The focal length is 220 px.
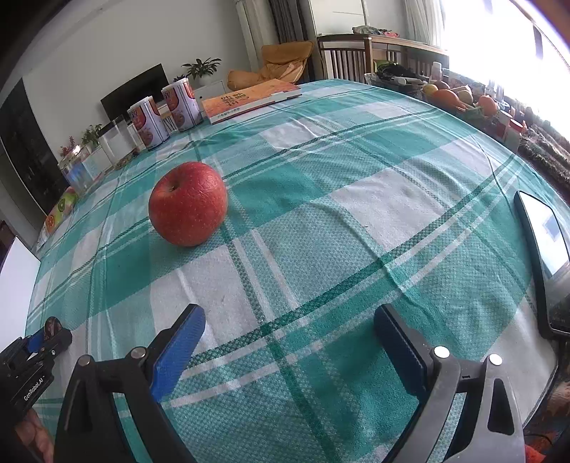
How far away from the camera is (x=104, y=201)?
29.7 centimetres

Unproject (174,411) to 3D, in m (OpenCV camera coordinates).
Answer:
(-0.071, 0.103, 0.093)

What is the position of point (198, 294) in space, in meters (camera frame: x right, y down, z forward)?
(-0.064, 0.035, 0.145)

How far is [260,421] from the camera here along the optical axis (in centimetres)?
8.8

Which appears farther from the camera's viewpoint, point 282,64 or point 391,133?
point 282,64

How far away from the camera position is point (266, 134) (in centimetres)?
28.5

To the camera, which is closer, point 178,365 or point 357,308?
point 178,365

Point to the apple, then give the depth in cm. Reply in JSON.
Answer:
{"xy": [188, 204], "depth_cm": 14.2}

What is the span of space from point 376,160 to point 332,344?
186 mm

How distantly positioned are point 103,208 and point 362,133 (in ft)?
1.41

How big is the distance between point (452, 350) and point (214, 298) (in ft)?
0.51

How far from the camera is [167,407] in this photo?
0.310 feet

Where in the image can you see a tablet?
(545, 256)

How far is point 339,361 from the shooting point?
0.338ft

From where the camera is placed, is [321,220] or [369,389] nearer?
[369,389]

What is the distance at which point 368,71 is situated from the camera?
1303 millimetres

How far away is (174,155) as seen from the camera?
32.3cm

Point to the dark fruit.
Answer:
(51, 326)

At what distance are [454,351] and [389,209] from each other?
0.12m

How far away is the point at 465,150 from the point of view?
201 millimetres
